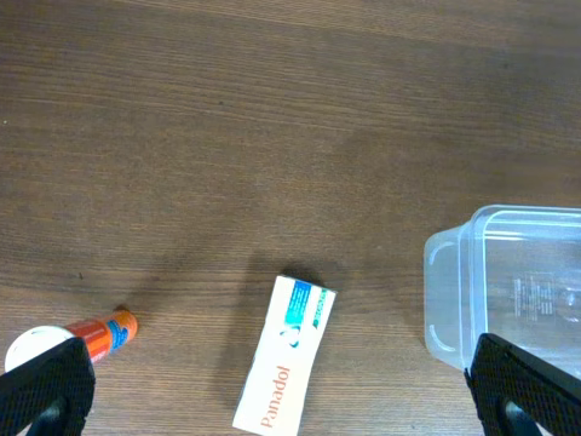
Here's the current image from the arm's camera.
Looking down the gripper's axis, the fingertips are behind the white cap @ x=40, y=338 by 7.5 centimetres.
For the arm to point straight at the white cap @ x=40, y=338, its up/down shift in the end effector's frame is 6.5 centimetres down.
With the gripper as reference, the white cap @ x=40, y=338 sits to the left.
